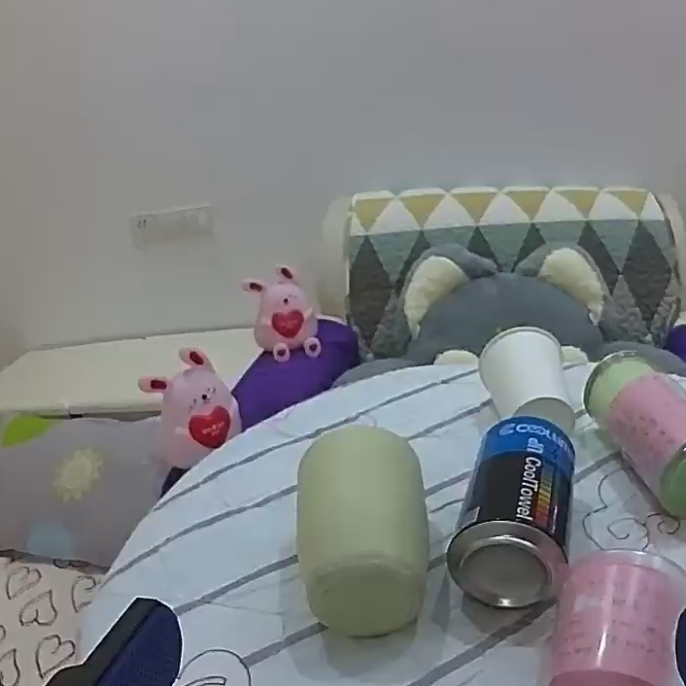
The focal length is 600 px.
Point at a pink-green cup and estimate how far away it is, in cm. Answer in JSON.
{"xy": [667, 433], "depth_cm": 35.5}
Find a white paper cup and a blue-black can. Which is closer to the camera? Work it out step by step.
White paper cup: pixel (523, 375), depth ≈ 44.4 cm
Blue-black can: pixel (516, 521), depth ≈ 29.1 cm
Depths: 29.1 < 44.4
Answer: blue-black can
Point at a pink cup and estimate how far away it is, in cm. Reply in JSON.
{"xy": [613, 637], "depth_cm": 22.9}
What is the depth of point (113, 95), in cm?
116.3
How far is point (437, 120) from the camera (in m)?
1.160
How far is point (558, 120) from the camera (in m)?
1.128
